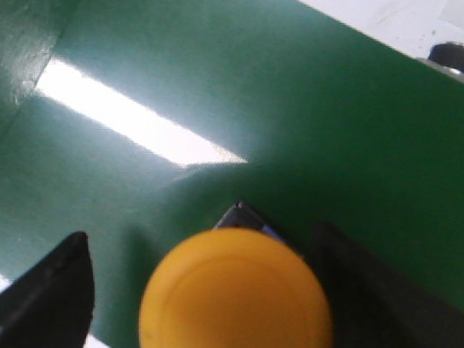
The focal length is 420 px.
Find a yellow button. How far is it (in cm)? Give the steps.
Location: (230, 295)
Edges: (145, 293), (323, 293)
Span in the image = 323 - 145 = 178 px
True span ≈ 3.9 cm
Depth = focal length · true span / span in the image = 420 · 3.9 / 178 = 9.2 cm
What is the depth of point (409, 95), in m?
0.16
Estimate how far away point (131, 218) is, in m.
0.16
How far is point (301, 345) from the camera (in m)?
0.09
